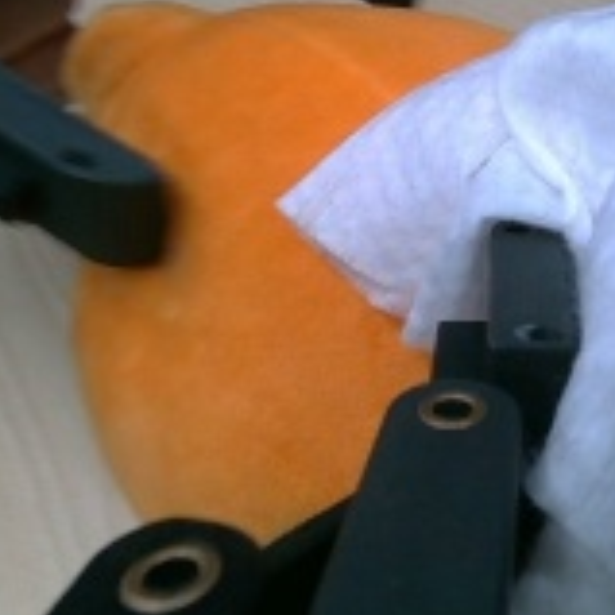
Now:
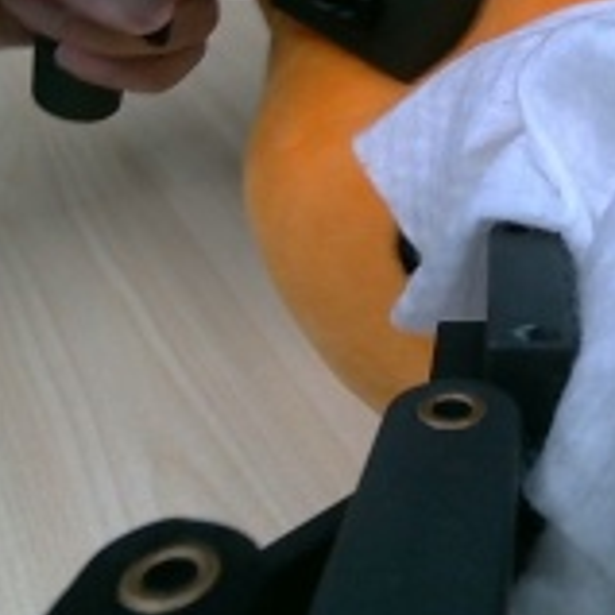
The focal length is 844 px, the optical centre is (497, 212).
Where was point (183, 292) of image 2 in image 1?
hidden
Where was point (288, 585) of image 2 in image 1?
on the gripper
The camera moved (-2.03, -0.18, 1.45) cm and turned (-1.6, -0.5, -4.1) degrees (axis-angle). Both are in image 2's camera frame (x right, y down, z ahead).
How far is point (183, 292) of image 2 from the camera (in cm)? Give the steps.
Same point in image 1: hidden, so can't triangulate
Depth by eye ≈ 24.2 cm
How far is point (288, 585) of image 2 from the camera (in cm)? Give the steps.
Same point in image 1: it moves with the camera, so can't triangulate
Depth by eye ≈ 6.1 cm
